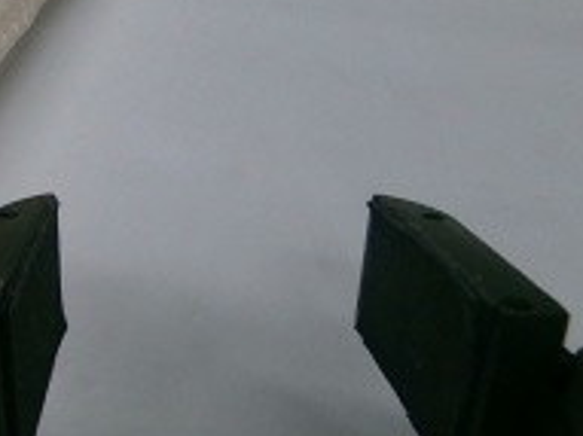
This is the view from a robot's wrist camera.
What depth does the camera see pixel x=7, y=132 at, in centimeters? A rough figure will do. 16 cm
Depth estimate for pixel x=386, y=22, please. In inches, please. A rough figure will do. 8 in
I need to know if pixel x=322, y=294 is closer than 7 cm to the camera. no
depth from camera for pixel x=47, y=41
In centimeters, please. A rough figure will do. 18 cm
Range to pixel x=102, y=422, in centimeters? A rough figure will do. 12 cm
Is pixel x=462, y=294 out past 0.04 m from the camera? yes
